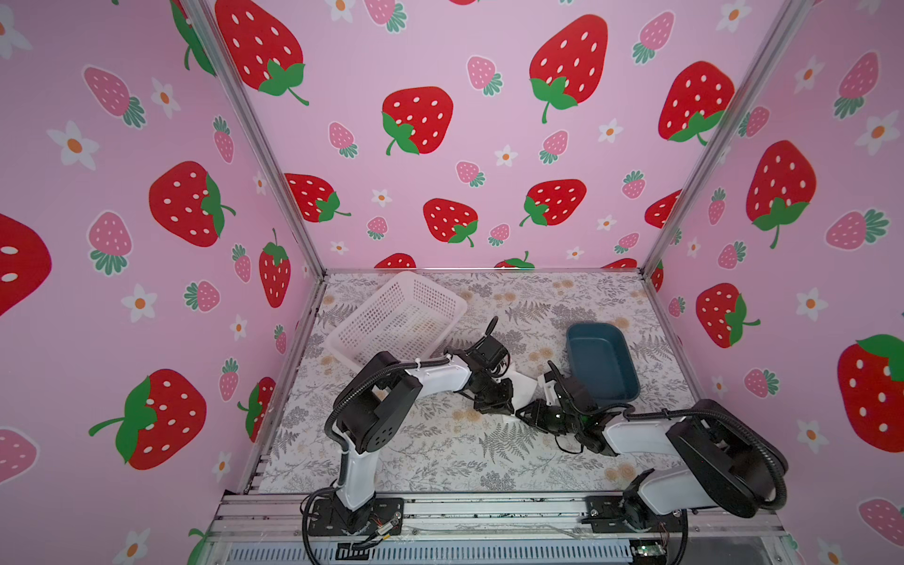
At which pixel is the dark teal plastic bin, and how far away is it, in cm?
(600, 355), 101.0 cm
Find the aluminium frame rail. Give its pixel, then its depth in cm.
(383, 521), 73.9 cm
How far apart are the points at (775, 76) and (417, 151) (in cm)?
85.7
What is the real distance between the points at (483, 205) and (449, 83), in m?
0.354
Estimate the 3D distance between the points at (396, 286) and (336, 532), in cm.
65.3
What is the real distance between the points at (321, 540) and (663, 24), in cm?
132.7
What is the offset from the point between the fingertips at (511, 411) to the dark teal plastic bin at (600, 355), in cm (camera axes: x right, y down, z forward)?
27.6, -12.8, 11.6
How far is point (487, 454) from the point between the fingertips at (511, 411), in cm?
12.2
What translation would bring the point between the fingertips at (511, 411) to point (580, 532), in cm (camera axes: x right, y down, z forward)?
12.6, 20.9, -15.9
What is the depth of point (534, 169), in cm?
99.1
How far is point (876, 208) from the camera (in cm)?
56.5
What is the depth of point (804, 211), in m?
0.690
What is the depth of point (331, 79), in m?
0.823
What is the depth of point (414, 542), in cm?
72.7
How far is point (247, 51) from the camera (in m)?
0.766
